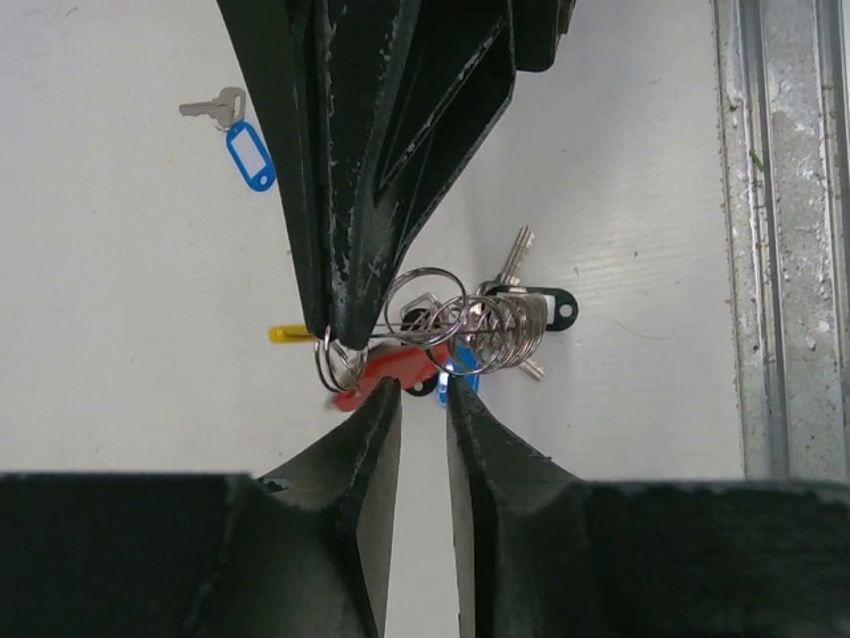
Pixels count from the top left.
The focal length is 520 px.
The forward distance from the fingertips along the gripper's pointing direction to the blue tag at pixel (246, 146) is twenty-one centimetres.
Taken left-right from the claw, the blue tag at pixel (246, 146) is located twelve centimetres to the left.
